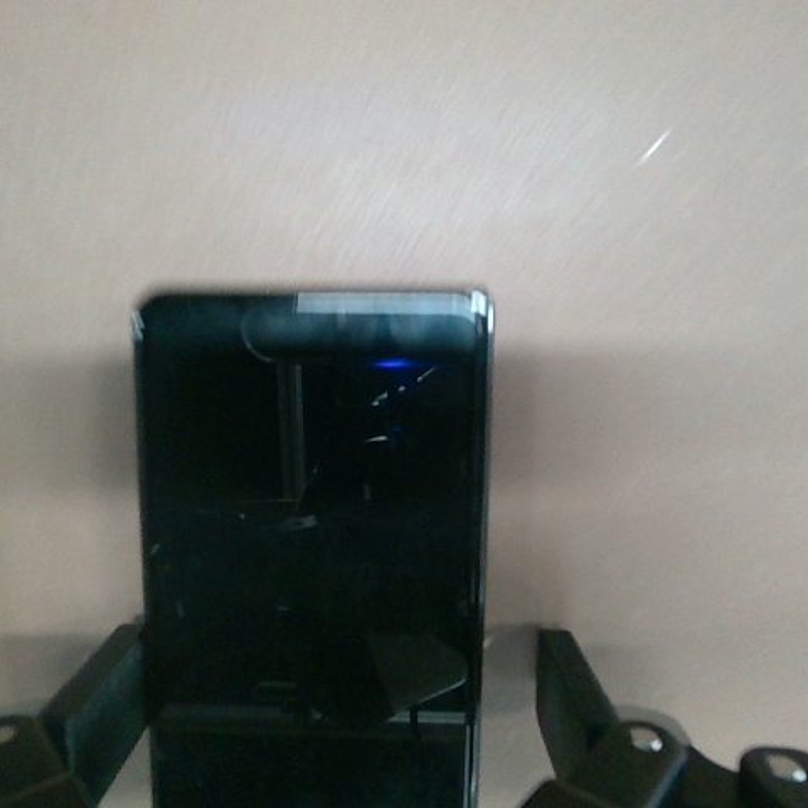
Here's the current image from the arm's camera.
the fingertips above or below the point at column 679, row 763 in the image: above
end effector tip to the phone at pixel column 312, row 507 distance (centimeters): 5.2
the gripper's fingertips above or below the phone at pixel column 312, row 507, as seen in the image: below
